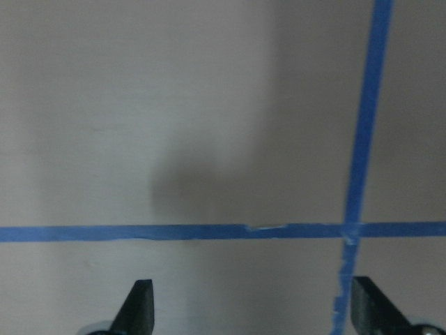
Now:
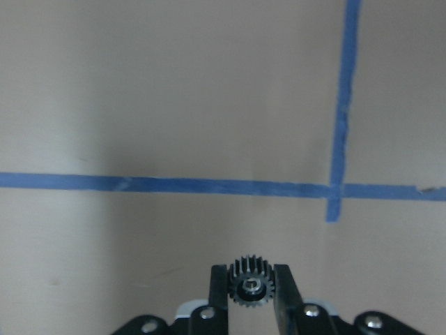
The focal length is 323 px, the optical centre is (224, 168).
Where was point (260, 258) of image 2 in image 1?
moved
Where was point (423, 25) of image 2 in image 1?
out of view
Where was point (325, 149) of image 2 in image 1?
out of view
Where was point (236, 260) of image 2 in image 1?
moved
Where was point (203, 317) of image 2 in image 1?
on the gripper
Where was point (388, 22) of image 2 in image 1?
out of view
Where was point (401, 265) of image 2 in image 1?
out of view
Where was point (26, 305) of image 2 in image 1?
out of view
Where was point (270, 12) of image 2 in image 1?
out of view
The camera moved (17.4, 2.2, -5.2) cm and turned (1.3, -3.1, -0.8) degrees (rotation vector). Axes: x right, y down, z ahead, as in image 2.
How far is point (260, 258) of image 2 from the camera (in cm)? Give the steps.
In image 1: it moved, so can't triangulate
Depth by eye ≈ 15.4 cm
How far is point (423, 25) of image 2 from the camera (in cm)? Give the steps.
In image 1: out of view, so can't triangulate
Depth by eye ≈ 20.9 cm
